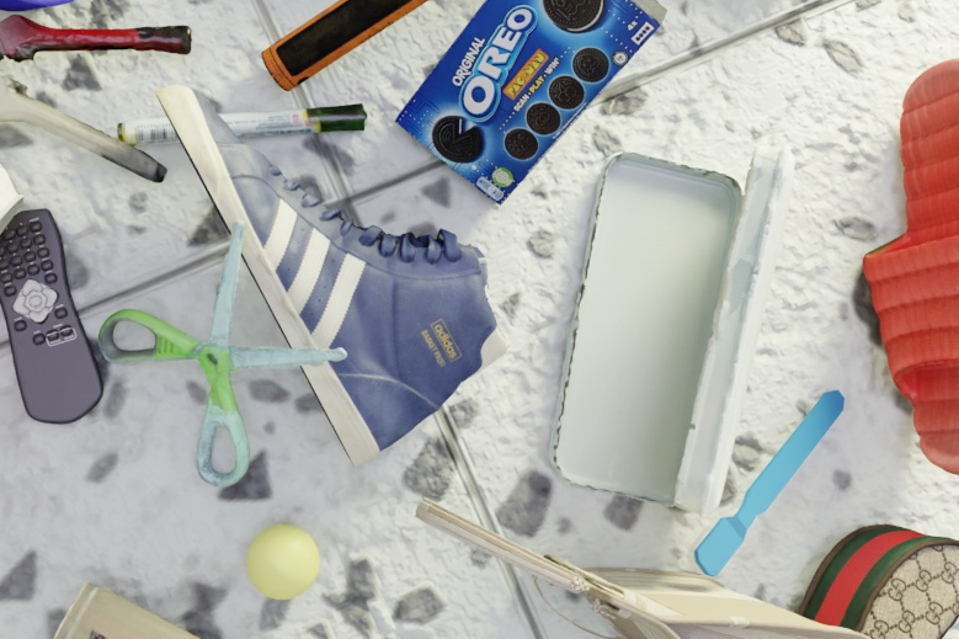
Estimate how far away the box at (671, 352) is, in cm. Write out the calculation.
Opposite edges: (760, 148), (680, 510)
Real size across the view ≈ 21.5 cm
Size in the image = sqrt((760 - 680)^2 + (510 - 148)^2) = 371 px
Focal length ≈ 1130 px
Depth = focal length * real size / size in the image = 1130 * 21.5 / 371 = 65.5 cm
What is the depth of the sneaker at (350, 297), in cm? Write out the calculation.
Opposite edges: (165, 87), (367, 461)
Real size across the view ≈ 23.4 cm
Size in the image = sqrt((367 - 165)^2 + (461 - 87)^2) = 425 px
Depth = focal length * real size / size in the image = 1130 * 23.4 / 425 = 62.2 cm
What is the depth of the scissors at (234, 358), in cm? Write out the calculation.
Opposite edges: (107, 317), (240, 480)
Real size across the view ≈ 11.2 cm
Size in the image = sqrt((240 - 107)^2 + (480 - 317)^2) = 210 px
Depth = focal length * real size / size in the image = 1130 * 11.2 / 210 = 60.3 cm
